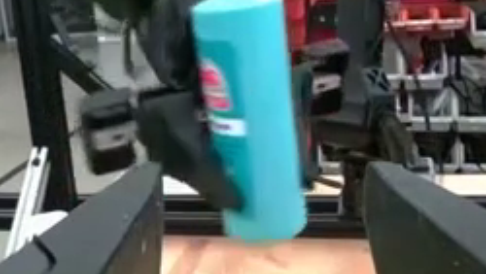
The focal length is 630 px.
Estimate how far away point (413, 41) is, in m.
2.177
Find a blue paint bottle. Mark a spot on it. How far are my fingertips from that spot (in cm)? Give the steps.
Where the fingertips would meet: at (261, 185), depth ≈ 10.9 cm
Blue paint bottle: at (240, 16), depth ≈ 33.6 cm
Forward = object depth - fingertip depth = 33.6 - 10.9 = 22.7 cm
Right of the fingertips ≈ 1.0 cm
Down from the fingertips ≈ -5.2 cm
Straight-line distance = sqrt(forward^2 + right^2 + down^2) = sqrt(22.7^2 + 1.0^2 + (-5.2)^2) = 23.3 cm
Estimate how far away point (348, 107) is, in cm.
64.2
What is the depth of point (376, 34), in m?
0.659
